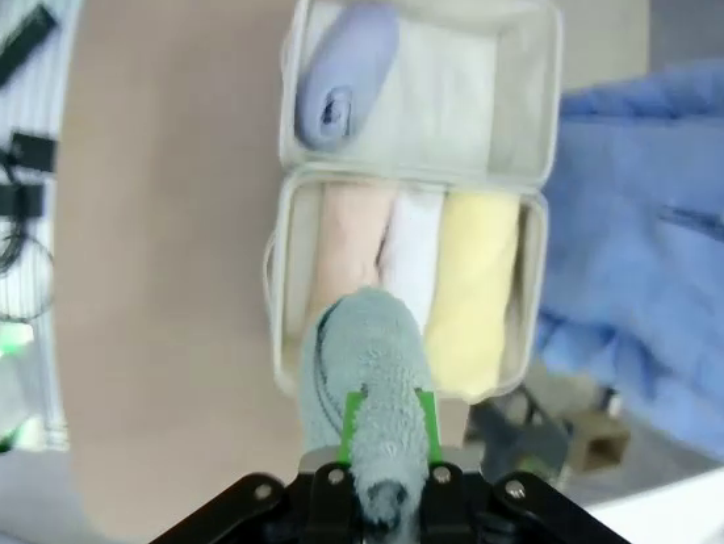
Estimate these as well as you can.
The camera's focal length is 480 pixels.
### From the camera, how far is the grey-green towel at (364, 362)?
16.0 centimeters

### What's the distance to the spot at pixel (61, 12) from the camera position?
57.8 centimeters

### How much farther off is the spot at pixel (542, 430) than the pink towel at (339, 263)?
83.7 centimeters

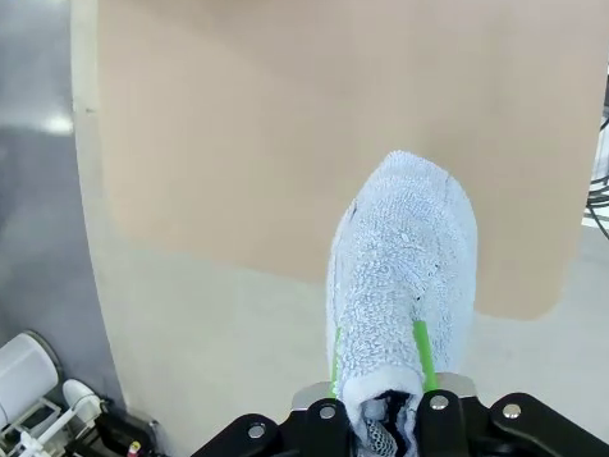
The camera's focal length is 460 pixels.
### From the camera, how far is the light blue cone at (401, 257)?
16.0 centimeters

### What's the distance to the spot at pixel (529, 304) from the camera position?
46.4 centimeters

### How much farther off is the spot at pixel (291, 115) than the spot at pixel (466, 33)?
9.3 centimeters

